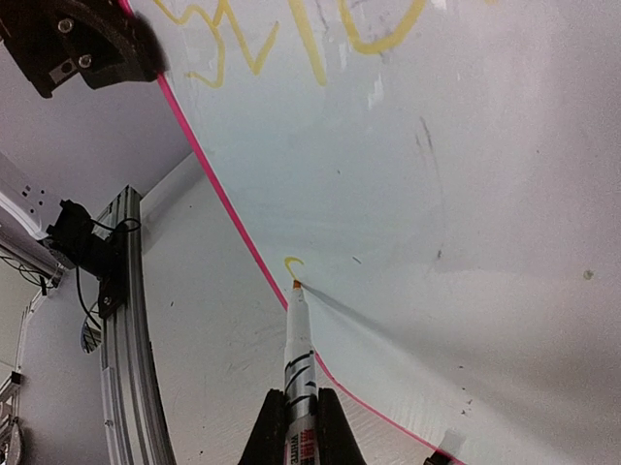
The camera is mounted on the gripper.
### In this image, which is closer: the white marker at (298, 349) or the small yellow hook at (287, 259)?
The white marker

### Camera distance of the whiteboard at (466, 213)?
Approximately 0.055 m

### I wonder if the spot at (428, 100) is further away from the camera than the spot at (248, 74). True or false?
False

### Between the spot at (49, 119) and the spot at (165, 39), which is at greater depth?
The spot at (49, 119)

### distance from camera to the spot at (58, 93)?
Approximately 0.460 m

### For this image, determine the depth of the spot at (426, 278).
Approximately 0.077 m

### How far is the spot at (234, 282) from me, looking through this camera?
Approximately 0.382 m

